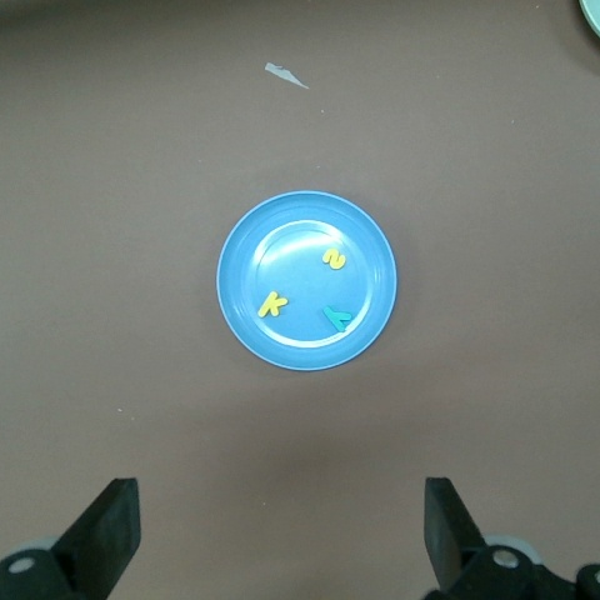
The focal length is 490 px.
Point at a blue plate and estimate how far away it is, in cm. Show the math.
Pixel: (305, 281)
Edges: (243, 217), (369, 343)
Size in the image = √((369 − 243)² + (343 − 217)²) = 178 px
True size ≈ 19.6 cm
Distance = focal length × true size ÷ size in the image = 490 × 19.6 ÷ 178 = 54.0 cm
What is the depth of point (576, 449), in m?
0.570
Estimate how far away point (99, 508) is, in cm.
12.9
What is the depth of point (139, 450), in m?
0.567
